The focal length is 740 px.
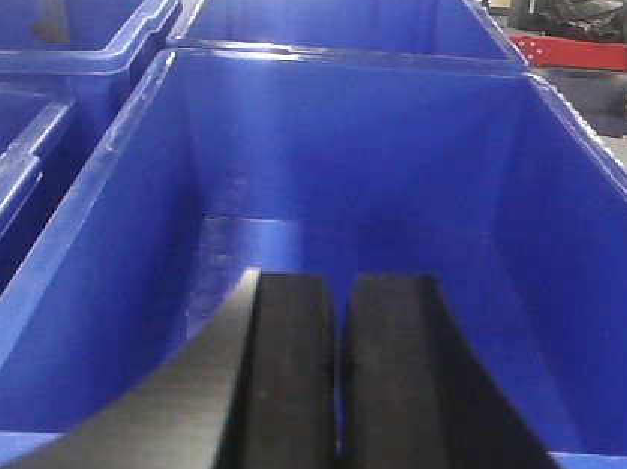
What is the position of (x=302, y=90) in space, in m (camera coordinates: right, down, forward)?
(-0.010, -0.132, 0.667)

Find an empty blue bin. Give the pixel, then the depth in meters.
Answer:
(351,168), 0.705 meters

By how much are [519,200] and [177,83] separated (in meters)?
0.322

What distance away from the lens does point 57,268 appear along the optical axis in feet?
1.177

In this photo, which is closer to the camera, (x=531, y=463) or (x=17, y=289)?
(x=531, y=463)

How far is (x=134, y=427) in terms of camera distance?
76mm

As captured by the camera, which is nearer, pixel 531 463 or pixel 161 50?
pixel 531 463

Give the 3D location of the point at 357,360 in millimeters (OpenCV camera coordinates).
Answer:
(5, 15, 93)

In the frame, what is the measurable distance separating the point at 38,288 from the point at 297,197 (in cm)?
39.6

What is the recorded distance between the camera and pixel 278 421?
87 mm

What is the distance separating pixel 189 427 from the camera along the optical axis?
0.251 feet

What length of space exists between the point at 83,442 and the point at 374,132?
2.068 ft

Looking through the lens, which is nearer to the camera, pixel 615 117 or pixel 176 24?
pixel 176 24

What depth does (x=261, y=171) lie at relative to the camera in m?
0.706

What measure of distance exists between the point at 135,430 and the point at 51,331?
297 mm

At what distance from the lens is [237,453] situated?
0.079m

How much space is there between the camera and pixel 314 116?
67.9cm

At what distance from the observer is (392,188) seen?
71.6cm
